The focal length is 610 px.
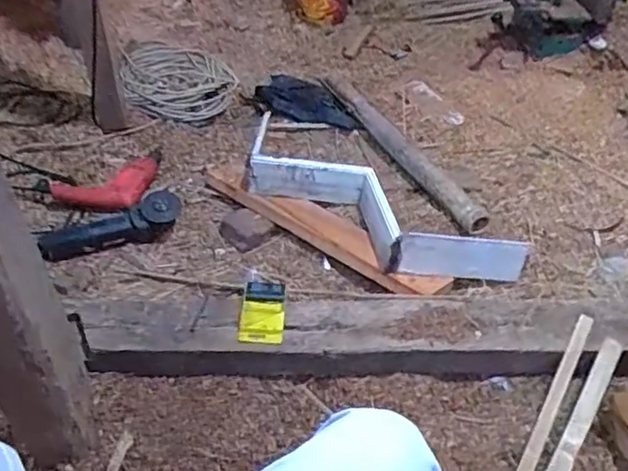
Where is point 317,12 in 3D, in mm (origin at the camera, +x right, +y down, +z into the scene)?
(12, -735, 2016)

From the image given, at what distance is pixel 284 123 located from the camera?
63.13 inches

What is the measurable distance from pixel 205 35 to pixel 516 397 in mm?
1559

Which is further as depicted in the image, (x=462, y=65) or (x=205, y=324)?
(x=462, y=65)

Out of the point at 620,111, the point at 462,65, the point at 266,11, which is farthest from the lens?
the point at 266,11

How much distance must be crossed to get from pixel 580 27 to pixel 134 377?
4.671 ft

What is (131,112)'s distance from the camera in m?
1.591

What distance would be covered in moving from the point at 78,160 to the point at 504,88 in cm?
112.1

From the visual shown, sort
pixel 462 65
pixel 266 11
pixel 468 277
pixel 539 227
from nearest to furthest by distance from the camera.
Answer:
1. pixel 468 277
2. pixel 539 227
3. pixel 462 65
4. pixel 266 11

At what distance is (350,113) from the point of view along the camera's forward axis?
63.28 inches

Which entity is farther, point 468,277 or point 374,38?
point 374,38

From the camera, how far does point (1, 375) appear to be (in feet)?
2.332

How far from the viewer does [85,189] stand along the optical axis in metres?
1.333

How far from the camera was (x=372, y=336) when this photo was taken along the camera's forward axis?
3.343ft

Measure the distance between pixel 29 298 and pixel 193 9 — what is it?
69.26 inches

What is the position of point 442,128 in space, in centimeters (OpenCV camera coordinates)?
(32.7, -27.1, 155.5)

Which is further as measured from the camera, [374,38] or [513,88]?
[374,38]

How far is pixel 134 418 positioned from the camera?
967mm

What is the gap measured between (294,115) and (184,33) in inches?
27.96

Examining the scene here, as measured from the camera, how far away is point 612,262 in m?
1.255

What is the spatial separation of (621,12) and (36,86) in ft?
5.147

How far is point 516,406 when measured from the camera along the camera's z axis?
1.024m

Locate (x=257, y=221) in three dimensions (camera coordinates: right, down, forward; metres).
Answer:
(-0.120, -0.029, 1.303)
